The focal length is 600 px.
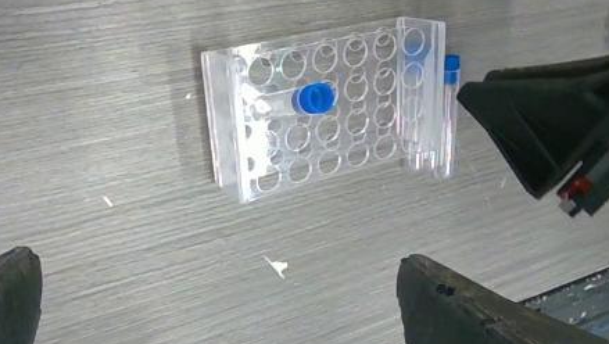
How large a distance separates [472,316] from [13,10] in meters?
0.24

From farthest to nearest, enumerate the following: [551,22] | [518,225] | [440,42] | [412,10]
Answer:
[518,225], [551,22], [412,10], [440,42]

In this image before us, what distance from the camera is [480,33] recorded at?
1.339 ft

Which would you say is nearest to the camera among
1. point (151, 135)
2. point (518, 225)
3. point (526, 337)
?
point (526, 337)

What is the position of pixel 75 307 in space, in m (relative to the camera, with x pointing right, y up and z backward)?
(-0.125, -0.074, -0.312)

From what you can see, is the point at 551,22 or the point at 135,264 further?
the point at 551,22

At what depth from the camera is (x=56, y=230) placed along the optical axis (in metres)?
0.29

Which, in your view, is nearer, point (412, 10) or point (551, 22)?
point (412, 10)

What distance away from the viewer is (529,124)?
0.35m

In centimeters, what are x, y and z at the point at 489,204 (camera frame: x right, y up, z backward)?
(13.4, -2.5, -46.4)

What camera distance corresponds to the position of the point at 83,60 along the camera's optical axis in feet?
0.91

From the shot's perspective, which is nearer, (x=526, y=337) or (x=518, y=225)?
(x=526, y=337)

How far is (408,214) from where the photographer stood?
0.42m

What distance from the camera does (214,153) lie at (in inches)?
12.93

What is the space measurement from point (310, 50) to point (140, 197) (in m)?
0.12

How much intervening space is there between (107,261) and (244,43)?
0.14 m

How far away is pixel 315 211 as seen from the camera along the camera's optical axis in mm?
380

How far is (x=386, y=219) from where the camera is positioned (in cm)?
41.5

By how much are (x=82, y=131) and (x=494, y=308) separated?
23.4 centimetres

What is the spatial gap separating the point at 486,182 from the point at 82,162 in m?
0.29

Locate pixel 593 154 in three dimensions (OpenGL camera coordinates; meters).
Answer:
(0.140, 0.008, -0.315)

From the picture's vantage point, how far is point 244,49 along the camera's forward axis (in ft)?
1.03

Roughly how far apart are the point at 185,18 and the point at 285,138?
0.09 meters
